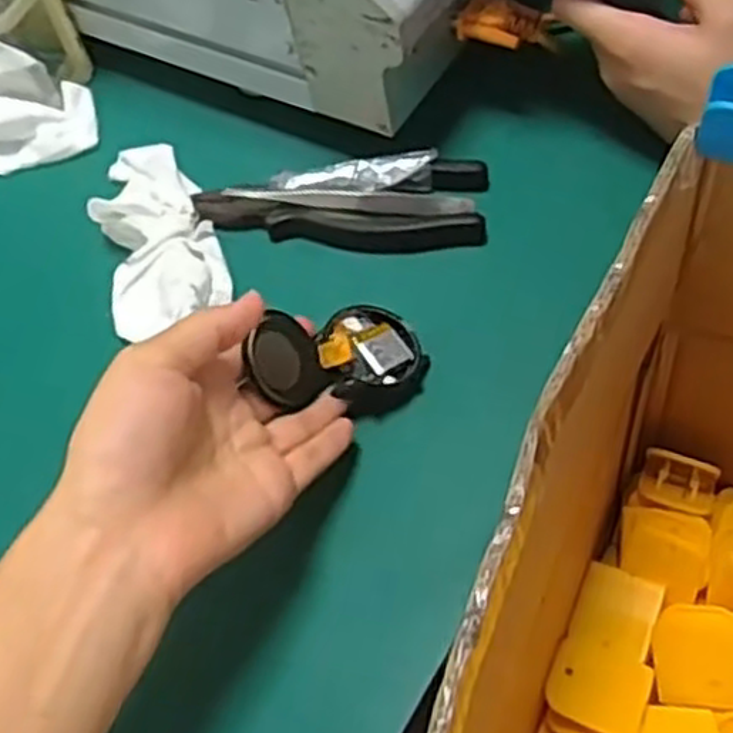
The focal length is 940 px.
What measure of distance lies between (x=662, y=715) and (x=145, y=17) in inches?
20.43

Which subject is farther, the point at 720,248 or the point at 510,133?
the point at 510,133

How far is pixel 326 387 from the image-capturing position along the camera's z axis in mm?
413

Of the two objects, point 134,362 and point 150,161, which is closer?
point 134,362

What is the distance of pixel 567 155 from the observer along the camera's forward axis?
501mm

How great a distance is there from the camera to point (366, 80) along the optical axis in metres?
0.45

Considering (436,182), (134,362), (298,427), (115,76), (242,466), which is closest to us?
(134,362)

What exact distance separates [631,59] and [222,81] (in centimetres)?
26.3

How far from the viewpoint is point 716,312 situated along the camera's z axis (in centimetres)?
46.7

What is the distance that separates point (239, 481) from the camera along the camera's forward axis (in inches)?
13.52

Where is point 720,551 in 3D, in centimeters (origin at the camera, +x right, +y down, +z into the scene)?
(21.5, 11.2, 56.8)

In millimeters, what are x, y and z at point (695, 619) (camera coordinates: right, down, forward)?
(195, 149, 560)

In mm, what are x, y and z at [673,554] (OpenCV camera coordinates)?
(185, 112, 564)

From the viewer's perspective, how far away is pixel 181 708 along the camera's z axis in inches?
14.54

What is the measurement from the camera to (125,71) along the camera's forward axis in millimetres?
597

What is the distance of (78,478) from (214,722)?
0.390 feet

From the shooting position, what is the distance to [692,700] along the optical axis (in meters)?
0.55

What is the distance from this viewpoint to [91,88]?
58.4cm

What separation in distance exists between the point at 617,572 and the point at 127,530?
36.0 cm

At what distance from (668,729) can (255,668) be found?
275 millimetres

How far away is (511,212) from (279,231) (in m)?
0.13

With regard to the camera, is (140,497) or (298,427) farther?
(298,427)

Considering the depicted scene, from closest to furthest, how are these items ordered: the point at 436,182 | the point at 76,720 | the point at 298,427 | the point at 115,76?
the point at 76,720 < the point at 298,427 < the point at 436,182 < the point at 115,76
